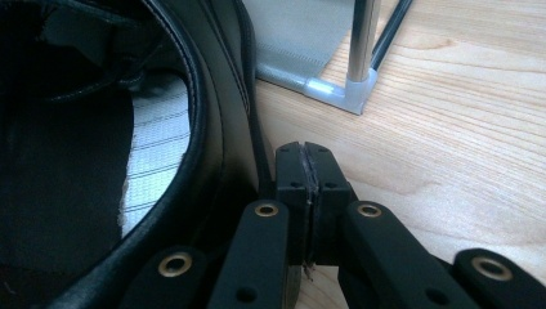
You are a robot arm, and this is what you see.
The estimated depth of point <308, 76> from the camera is 173 millimeters.
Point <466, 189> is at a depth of 137 millimeters.
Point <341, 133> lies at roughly 160 millimeters from the camera.
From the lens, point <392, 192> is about 141 millimeters away.
